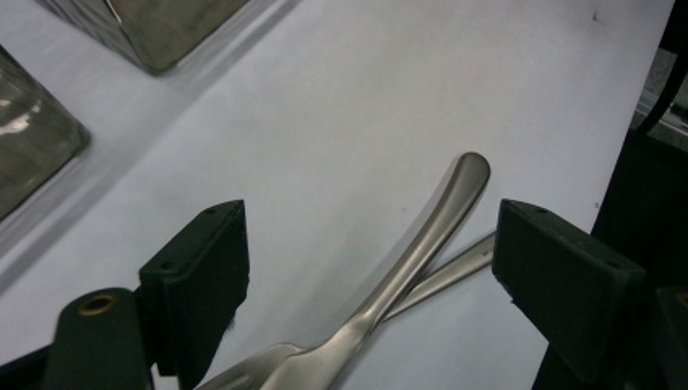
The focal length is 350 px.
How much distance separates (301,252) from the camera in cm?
16.8

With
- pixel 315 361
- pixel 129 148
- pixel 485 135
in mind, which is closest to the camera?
pixel 315 361

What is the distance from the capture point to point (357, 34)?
224 millimetres

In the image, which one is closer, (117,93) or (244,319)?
(244,319)

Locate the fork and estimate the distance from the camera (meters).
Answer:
[406,272], 0.166 meters

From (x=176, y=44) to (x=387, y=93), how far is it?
0.397 feet

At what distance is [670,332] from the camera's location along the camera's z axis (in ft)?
0.176

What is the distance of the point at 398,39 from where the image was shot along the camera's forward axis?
0.740 ft

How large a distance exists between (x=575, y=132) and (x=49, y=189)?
285 millimetres

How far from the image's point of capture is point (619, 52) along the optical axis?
237 mm

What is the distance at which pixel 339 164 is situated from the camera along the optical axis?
188 mm

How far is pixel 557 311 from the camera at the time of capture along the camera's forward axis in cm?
7.7

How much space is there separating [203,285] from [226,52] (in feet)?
0.585

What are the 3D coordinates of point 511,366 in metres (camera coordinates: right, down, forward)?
(0.075, 0.076, 0.156)

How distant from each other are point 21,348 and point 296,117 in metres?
0.158

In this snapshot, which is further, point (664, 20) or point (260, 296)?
point (664, 20)

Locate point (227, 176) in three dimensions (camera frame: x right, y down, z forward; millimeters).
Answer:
(-59, -10, 180)

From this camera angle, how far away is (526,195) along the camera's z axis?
0.190 m
